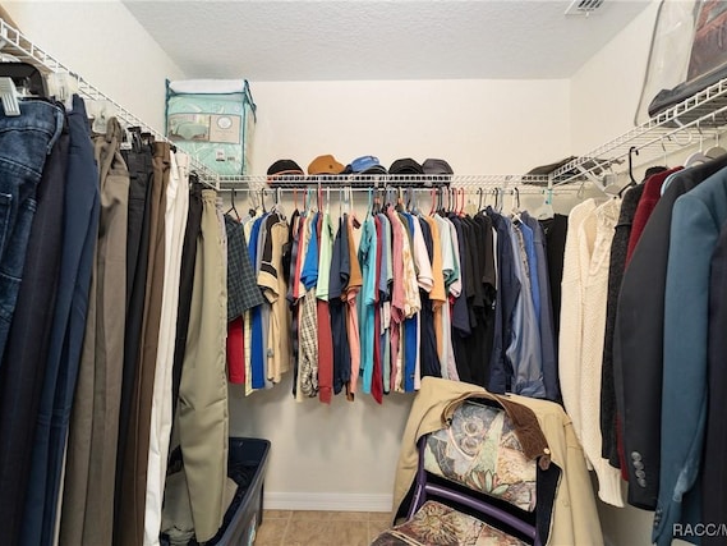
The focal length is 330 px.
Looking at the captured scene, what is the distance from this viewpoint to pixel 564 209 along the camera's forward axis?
6.05ft

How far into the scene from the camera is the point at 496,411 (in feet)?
4.35

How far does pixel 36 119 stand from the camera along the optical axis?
0.56 metres

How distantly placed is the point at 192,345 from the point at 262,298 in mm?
370

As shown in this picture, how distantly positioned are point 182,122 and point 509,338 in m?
1.80

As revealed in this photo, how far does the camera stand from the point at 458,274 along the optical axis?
1.43m

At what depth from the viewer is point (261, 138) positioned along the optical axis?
6.11 feet

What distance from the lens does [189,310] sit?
106 cm

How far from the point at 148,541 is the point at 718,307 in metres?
1.35

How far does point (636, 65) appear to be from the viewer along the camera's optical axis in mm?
1426

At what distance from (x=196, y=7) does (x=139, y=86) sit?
1.39 ft

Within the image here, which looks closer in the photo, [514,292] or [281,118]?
[514,292]

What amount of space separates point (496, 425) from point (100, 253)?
4.59 ft

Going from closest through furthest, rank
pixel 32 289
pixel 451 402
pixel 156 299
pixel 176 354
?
pixel 32 289, pixel 156 299, pixel 176 354, pixel 451 402

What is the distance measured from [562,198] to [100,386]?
2.13m

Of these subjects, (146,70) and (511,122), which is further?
(511,122)

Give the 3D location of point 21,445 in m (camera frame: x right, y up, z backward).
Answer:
(-0.55, -0.28, -0.53)

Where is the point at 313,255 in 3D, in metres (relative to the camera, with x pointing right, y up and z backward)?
(-0.22, 0.08, -1.47)

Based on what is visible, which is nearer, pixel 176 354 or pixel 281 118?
pixel 176 354

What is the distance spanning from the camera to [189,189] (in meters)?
1.12

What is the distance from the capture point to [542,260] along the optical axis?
4.73ft

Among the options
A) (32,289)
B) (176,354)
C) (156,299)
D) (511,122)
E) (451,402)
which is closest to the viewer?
(32,289)

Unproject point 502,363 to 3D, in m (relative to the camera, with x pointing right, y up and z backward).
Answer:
(0.60, -0.39, -1.42)
